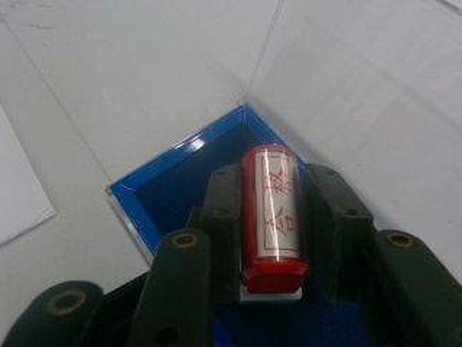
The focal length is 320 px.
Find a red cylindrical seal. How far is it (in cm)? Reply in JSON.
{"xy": [273, 268], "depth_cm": 8.3}
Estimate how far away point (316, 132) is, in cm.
18.3
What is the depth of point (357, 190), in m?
0.166
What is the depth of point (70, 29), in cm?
22.7
